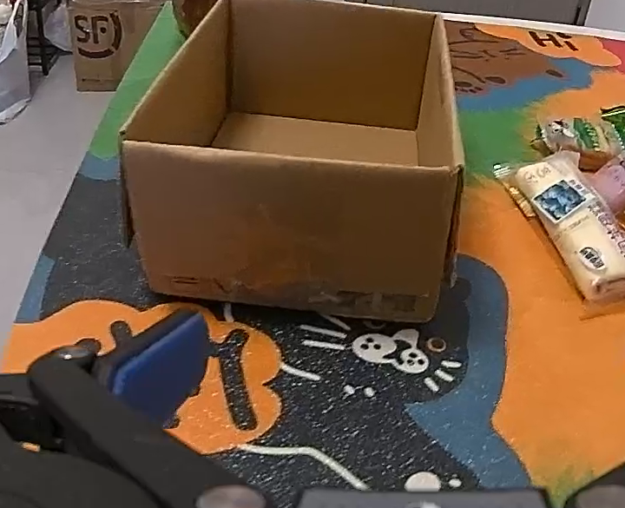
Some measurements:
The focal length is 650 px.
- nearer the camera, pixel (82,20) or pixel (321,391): pixel (321,391)
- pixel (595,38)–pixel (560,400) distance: 54 centimetres
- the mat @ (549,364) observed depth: 32 centimetres
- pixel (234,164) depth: 28 centimetres
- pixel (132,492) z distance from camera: 7 centimetres
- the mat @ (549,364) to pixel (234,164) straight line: 19 centimetres
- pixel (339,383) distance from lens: 31 centimetres
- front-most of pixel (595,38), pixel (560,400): pixel (560,400)
